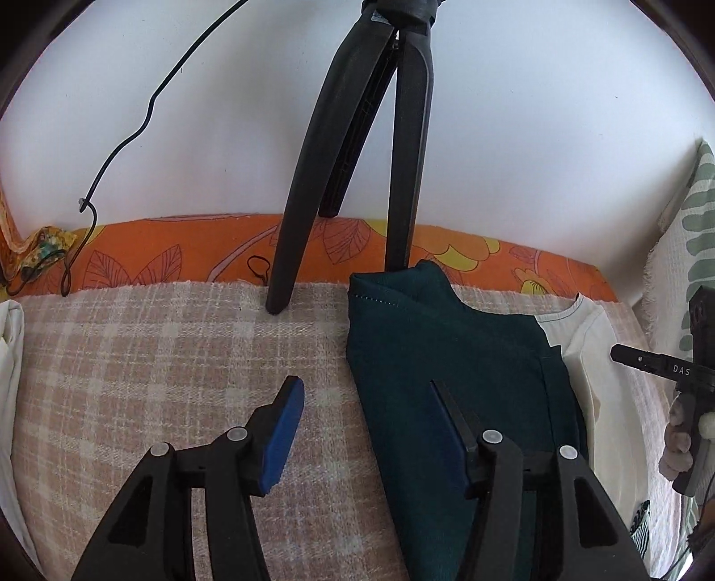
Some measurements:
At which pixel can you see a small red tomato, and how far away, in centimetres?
Not in this picture

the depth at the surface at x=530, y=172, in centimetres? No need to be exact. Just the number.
21

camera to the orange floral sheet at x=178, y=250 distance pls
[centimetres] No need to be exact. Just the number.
17

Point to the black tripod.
x=353, y=155

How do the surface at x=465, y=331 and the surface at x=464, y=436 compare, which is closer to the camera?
surface at x=464, y=436

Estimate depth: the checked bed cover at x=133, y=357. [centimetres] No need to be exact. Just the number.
11

